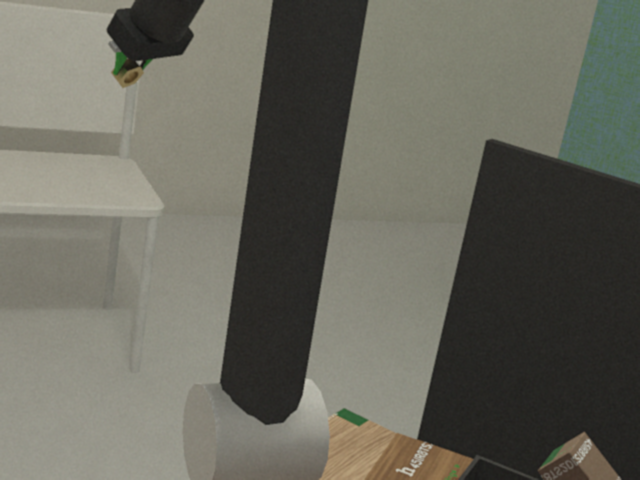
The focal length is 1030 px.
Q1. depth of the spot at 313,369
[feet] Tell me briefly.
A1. The depth is 9.5 feet.

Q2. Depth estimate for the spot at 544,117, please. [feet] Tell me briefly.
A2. Approximately 14.2 feet.

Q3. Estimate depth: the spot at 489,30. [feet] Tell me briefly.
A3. Depth: 13.4 feet.

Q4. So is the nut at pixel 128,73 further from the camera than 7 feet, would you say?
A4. No

